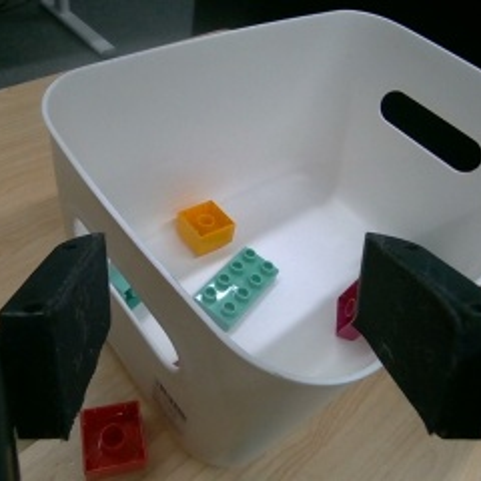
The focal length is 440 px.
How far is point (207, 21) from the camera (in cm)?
129.3
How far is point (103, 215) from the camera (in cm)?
16.0
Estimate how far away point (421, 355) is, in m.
0.079
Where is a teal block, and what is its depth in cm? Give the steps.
Position in the image: (229, 295)
Edge pixels: (220, 270), (253, 302)
Size in pixels = sqrt((253 - 220)^2 + (302 - 270)^2) = 46 px
True size: about 3.1 cm
Distance = focal length * true size / size in pixels = 440 * 3.1 / 46 = 29.7 cm
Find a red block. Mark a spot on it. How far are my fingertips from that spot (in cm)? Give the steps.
Where the fingertips would meet: at (229, 270), depth: about 11.4 cm
Red block: at (111, 423), depth: about 22.9 cm
Ahead = object depth - fingertip depth = 22.9 - 11.4 = 11.5 cm
Right of the fingertips: about -5.3 cm
Down from the fingertips: about 8.9 cm
Total distance = sqrt(ahead^2 + right^2 + down^2) = sqrt(11.5^2 + (-5.3)^2 + 8.9^2) = 15.5 cm
